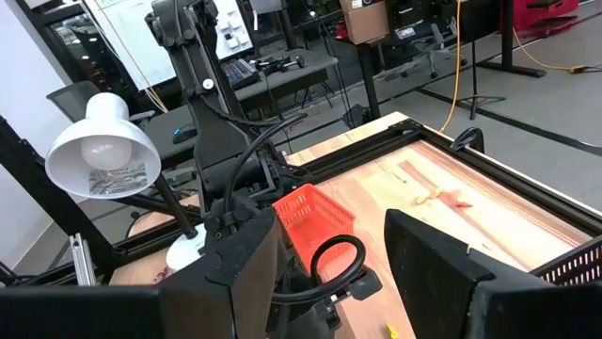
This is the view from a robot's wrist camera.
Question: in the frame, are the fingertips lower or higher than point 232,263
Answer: higher

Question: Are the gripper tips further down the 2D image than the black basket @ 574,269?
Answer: no

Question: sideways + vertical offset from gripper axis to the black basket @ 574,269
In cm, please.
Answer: right: 27.0, down: 15.5

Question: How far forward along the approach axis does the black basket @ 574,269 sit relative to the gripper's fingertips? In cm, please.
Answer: 16.5

